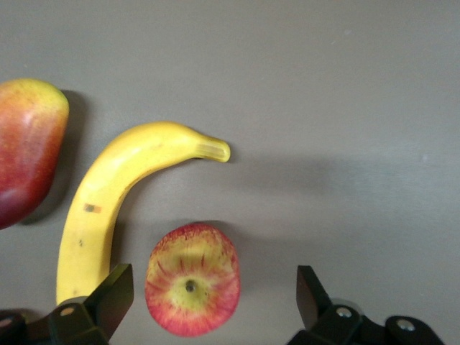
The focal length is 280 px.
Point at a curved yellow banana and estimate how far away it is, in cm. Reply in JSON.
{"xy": [108, 208], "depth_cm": 20.4}
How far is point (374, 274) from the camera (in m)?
0.246
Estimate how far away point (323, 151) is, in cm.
24.1
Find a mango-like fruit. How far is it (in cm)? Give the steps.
Position in the image: (25, 151)
Edges: (34, 79), (34, 208)
Size in the image = 208 - 79 = 129 px
Actual size ≈ 9.5 cm
Distance = focal length * actual size / size in the image = 280 * 9.5 / 129 = 20.6 cm
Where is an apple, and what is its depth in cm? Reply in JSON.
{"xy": [193, 288], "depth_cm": 18.1}
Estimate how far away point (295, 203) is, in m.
0.242
